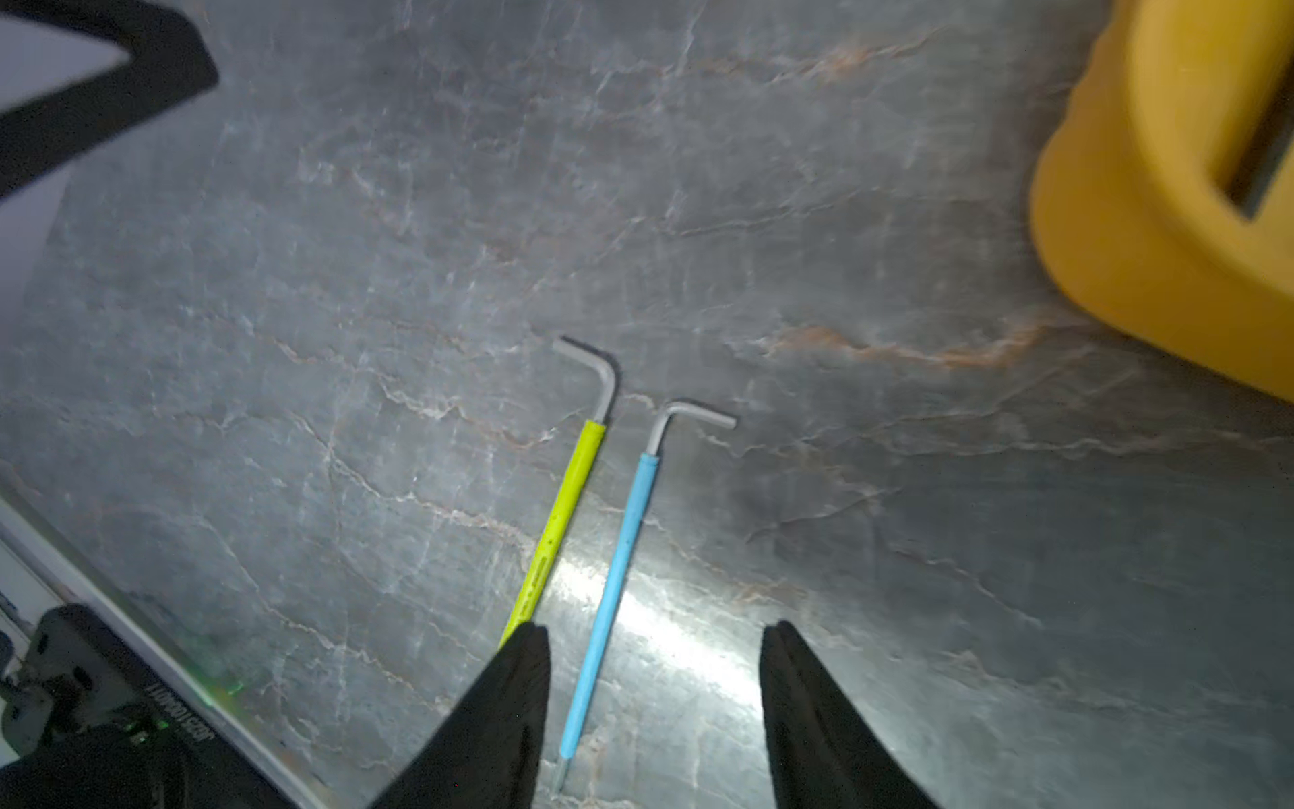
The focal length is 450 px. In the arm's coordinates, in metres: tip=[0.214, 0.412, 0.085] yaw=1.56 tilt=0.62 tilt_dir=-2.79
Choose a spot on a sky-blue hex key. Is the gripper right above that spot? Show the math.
Sky-blue hex key: at (617, 561)
Where the gripper would land: (698, 570)
Offset right in the picture ≈ -0.029 m
Offset up in the picture ≈ 0.003 m
Picture right, in the arm's axes = (cos(yaw), sin(yaw)) = (cos(1.56), sin(1.56)) = (0.011, 1.000)
Picture up, in the arm's axes = (-sin(yaw), cos(yaw)) = (-1.000, 0.011)
Move = offset right · picture right + offset up · picture up = -0.029 · (0.011, 1.000) + 0.003 · (-1.000, 0.011) = (-0.003, -0.029) m
Target = tip + move = (0.214, 0.412) + (-0.003, -0.029) = (0.211, 0.383) m
Distance to move = √((-0.003)² + (-0.029)²) = 0.029 m
Lined up (within 0.02 m)? 0.029 ≥ 0.02, so no
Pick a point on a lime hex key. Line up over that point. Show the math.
Lime hex key: at (561, 532)
Where the gripper would land: (698, 570)
Offset right in the picture ≈ -0.052 m
Offset up in the picture ≈ 0.010 m
Picture right, in the arm's axes = (cos(yaw), sin(yaw)) = (cos(1.56), sin(1.56)) = (0.011, 1.000)
Picture up, in the arm's axes = (-sin(yaw), cos(yaw)) = (-1.000, 0.011)
Move = offset right · picture right + offset up · picture up = -0.052 · (0.011, 1.000) + 0.010 · (-1.000, 0.011) = (-0.011, -0.052) m
Target = tip + move = (0.214, 0.412) + (-0.011, -0.052) = (0.203, 0.360) m
Distance to move = √((-0.011)² + (-0.052)²) = 0.053 m
Already lined up (within 0.02 m)? 0.053 ≥ 0.02, so no
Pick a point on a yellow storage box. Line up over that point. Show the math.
Yellow storage box: at (1120, 230)
Where the gripper would land: (698, 570)
Offset right in the picture ≈ 0.102 m
Offset up in the picture ≈ 0.086 m
Picture right, in the arm's axes = (cos(yaw), sin(yaw)) = (cos(1.56), sin(1.56)) = (0.011, 1.000)
Picture up, in the arm's axes = (-sin(yaw), cos(yaw)) = (-1.000, 0.011)
Move = offset right · picture right + offset up · picture up = 0.102 · (0.011, 1.000) + 0.086 · (-1.000, 0.011) = (-0.085, 0.103) m
Target = tip + move = (0.214, 0.412) + (-0.085, 0.103) = (0.129, 0.515) m
Distance to move = √((-0.085)² + 0.103²) = 0.134 m
Already lined up (within 0.02 m)? 0.134 ≥ 0.02, so no
